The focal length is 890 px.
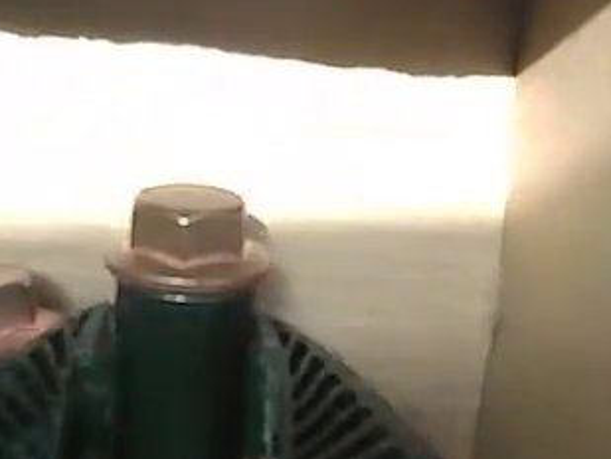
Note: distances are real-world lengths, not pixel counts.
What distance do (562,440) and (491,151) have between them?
43 mm

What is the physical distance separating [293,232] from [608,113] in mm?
47

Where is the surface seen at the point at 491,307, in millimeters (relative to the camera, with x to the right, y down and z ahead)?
(28, 12, 142)

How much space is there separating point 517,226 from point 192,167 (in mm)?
49

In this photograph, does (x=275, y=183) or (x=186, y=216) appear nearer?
(x=186, y=216)

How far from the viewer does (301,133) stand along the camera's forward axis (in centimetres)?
13.2

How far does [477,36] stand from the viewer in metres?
0.134

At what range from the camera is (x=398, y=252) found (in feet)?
0.452

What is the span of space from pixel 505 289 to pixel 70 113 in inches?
2.76

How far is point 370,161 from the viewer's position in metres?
0.135

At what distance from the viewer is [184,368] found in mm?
112

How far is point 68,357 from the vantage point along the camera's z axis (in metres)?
0.110

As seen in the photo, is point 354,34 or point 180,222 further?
point 354,34

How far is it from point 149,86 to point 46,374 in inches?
1.75

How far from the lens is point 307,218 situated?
13.5 centimetres

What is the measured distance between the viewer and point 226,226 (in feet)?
0.369

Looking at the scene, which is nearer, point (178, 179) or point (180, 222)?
point (180, 222)

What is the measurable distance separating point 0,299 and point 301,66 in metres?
0.054

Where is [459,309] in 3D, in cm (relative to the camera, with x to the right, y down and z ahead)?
(2.4, 1.2, 14.1)

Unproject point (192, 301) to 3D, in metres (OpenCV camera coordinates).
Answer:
(-0.014, 0.009, 0.110)

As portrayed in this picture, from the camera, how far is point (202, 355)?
4.41 inches
